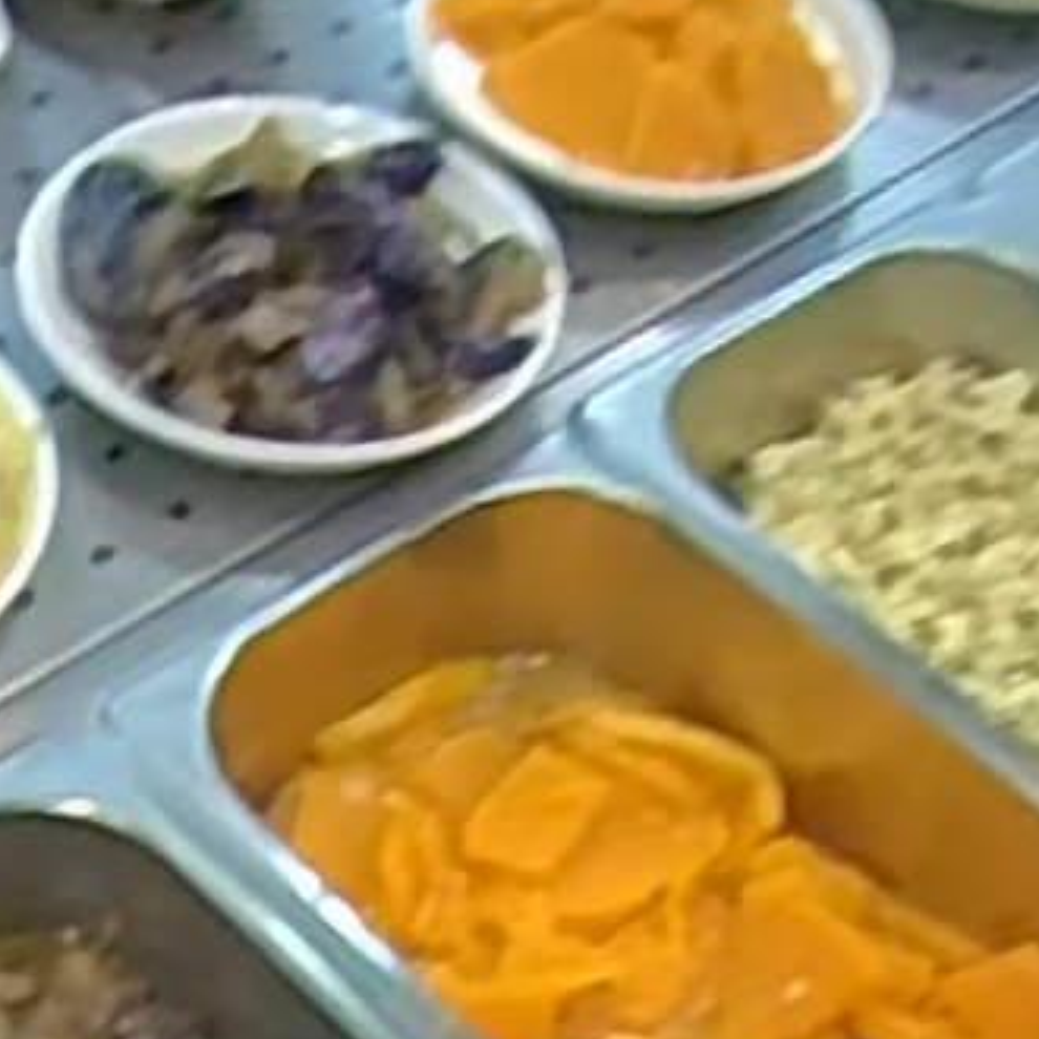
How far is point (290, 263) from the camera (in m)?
0.68
